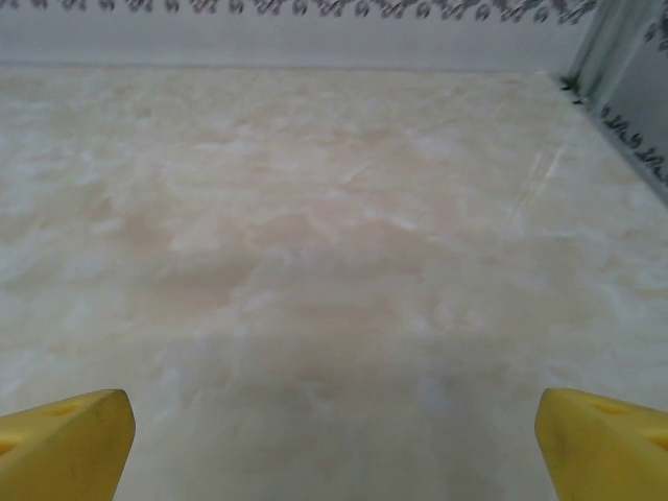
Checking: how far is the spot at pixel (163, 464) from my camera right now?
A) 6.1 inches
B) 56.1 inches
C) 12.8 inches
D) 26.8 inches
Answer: A
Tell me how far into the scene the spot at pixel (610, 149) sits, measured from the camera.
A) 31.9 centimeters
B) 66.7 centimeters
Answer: A
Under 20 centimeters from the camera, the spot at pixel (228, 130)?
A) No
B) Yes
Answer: A
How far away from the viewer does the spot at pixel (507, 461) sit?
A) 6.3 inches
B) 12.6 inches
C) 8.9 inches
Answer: A
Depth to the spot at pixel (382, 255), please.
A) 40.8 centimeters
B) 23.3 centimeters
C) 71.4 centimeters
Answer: B
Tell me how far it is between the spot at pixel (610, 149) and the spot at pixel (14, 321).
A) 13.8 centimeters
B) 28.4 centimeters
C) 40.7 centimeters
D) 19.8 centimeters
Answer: C
